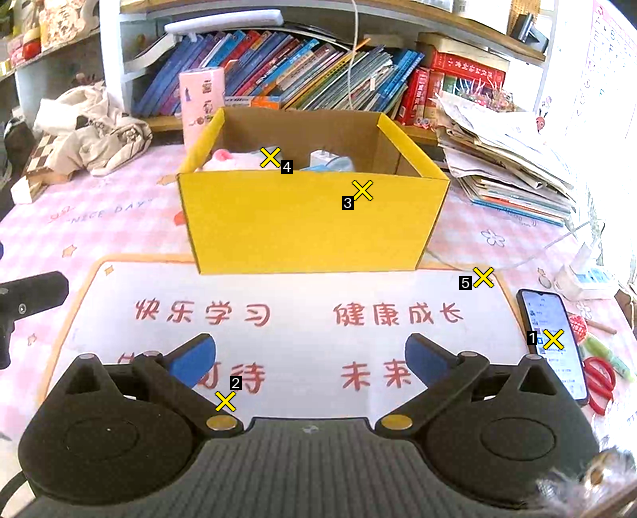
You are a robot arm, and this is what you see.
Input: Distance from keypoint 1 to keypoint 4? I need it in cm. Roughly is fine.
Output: 42 cm
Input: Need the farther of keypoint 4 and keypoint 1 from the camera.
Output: keypoint 4
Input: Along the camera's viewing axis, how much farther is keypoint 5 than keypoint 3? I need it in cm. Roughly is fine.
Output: 8 cm
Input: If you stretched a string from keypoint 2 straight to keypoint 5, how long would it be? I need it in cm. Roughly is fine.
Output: 32 cm
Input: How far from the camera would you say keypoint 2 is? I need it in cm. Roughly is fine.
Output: 21 cm
